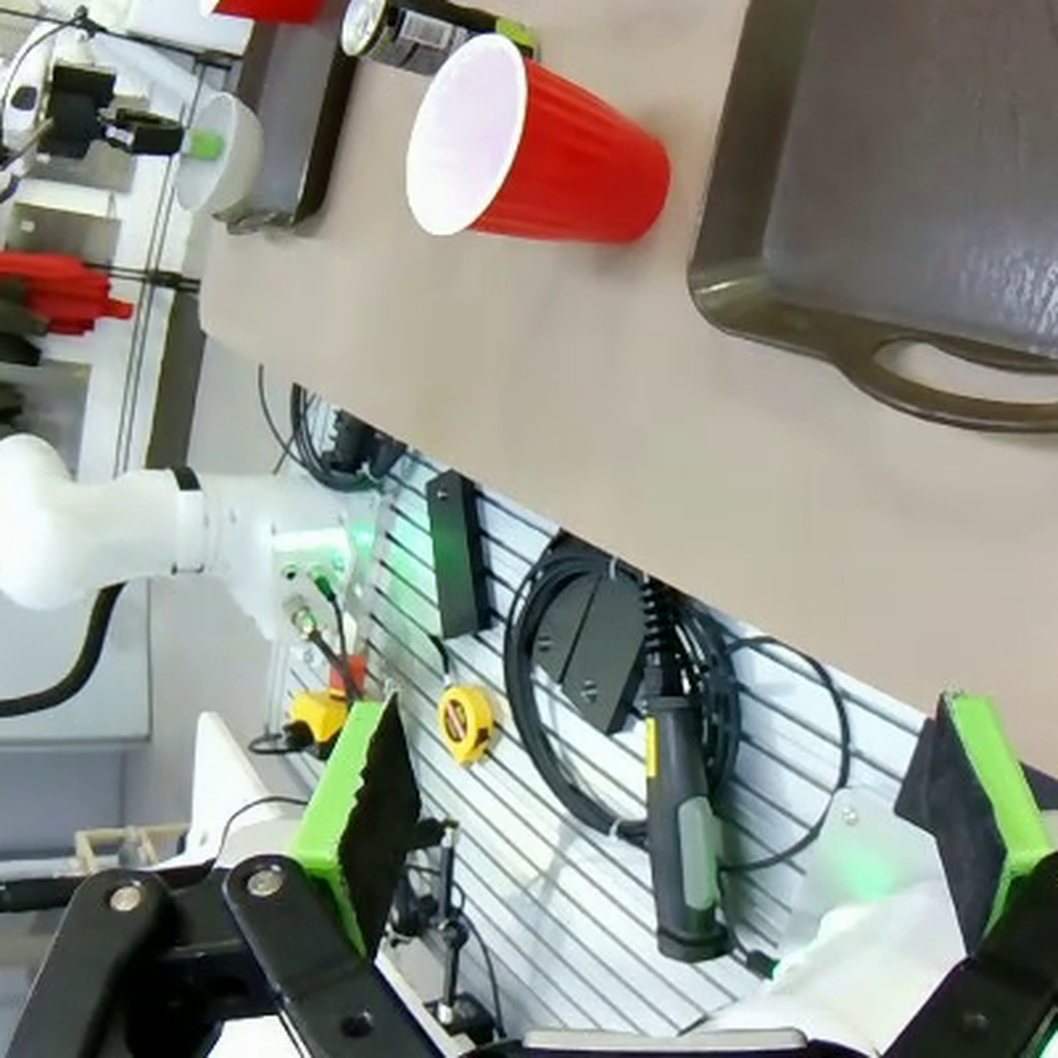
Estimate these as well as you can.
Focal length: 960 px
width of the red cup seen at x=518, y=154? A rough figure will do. 8 centimetres.
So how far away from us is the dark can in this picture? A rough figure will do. 51 centimetres.
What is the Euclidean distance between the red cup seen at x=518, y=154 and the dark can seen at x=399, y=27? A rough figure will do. 18 centimetres.
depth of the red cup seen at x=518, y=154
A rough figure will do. 40 centimetres.
